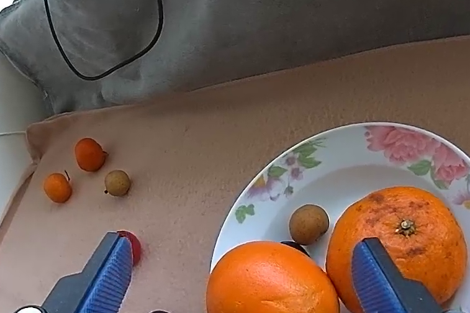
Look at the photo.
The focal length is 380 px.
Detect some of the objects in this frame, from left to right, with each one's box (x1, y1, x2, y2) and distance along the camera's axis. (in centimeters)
orange fruit: [43, 173, 72, 204]; 43.5 cm
orange fruit: [75, 138, 107, 172]; 43.4 cm
brown longan fruit: [104, 170, 131, 197]; 37.8 cm
brown longan fruit: [289, 204, 330, 245]; 23.6 cm

